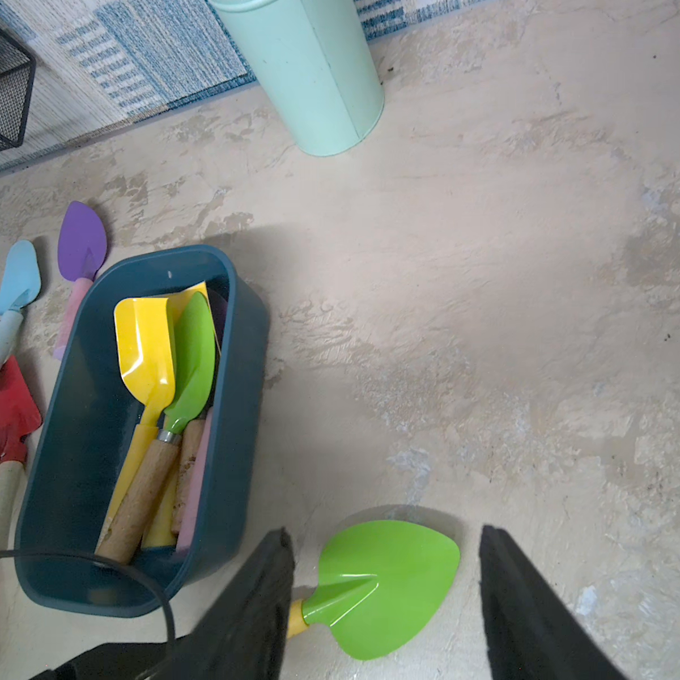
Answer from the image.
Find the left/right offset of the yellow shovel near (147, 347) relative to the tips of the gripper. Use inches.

7.8 inches left.

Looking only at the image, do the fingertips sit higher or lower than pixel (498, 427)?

The fingertips are lower in the image.

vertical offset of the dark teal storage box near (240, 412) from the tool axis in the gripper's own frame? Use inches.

Move 3.5 inches down.

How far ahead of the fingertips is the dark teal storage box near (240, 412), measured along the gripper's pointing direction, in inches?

About 6.7 inches.

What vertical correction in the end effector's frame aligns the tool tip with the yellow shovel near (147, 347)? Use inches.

It's 2.5 inches down.

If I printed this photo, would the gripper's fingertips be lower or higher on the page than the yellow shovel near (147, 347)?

The gripper's fingertips are lower in the photo.

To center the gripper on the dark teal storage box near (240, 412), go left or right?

Left for the dark teal storage box near (240, 412).

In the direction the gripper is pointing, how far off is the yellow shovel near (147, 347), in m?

Looks like 0.219 meters.

